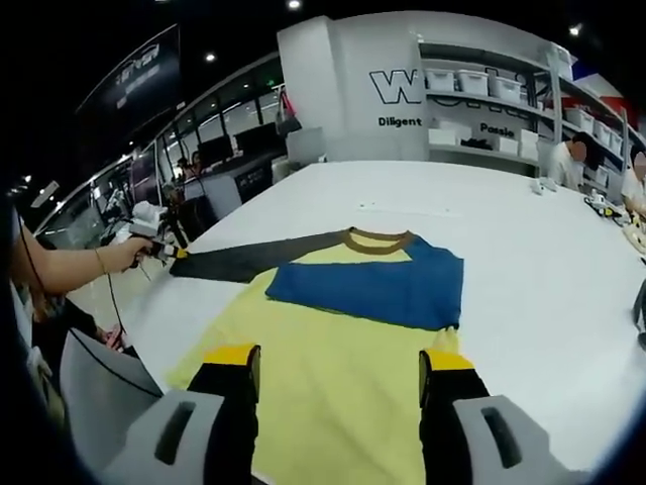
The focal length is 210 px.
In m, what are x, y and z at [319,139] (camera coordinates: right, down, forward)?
(-0.174, -1.259, 2.135)

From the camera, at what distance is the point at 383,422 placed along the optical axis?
0.516 ft

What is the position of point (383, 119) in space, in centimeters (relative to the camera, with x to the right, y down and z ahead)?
(58.7, -163.2, 219.9)

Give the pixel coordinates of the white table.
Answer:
(526, 253)

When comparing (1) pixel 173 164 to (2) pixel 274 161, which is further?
(1) pixel 173 164

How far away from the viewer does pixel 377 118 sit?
2.212 meters

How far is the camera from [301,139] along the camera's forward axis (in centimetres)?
218.0

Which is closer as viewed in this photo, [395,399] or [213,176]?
[395,399]

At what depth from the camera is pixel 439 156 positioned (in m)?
2.094

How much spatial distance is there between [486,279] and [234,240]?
1.879 ft

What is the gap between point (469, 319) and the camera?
23.5cm

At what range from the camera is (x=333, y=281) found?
336 millimetres

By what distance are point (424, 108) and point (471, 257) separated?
186.0 centimetres

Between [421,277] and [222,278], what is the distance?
14.71 inches

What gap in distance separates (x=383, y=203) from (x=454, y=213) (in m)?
0.197

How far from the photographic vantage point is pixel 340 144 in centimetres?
114.7

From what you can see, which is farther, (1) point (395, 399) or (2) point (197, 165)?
(2) point (197, 165)

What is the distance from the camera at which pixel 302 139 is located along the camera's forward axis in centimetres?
217.8
